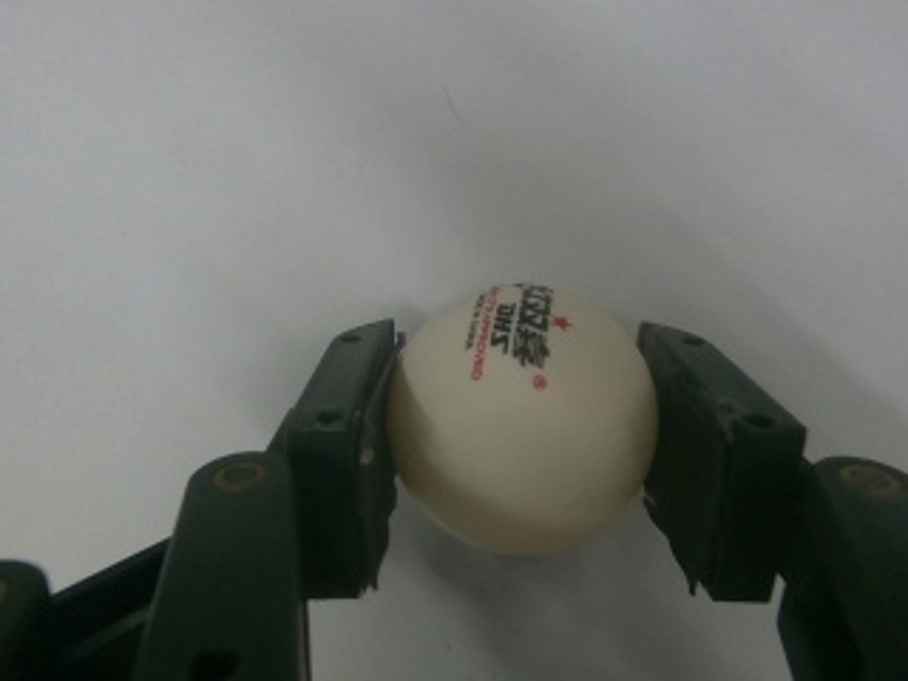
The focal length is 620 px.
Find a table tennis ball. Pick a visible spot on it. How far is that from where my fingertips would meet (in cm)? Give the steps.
Where the fingertips would meet: at (501, 375), depth ≈ 11.2 cm
Table tennis ball: at (523, 415), depth ≈ 6.5 cm
Forward = object depth - fingertip depth = 6.5 - 11.2 = -4.7 cm
Right of the fingertips ≈ -0.1 cm
Down from the fingertips ≈ 0.1 cm
Total distance = √(forward² + right² + down²) = √((-4.7)² + (-0.1)² + 0.1²) = 4.7 cm
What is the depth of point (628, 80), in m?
0.127
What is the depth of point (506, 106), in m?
0.126
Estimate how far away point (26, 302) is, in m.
0.118
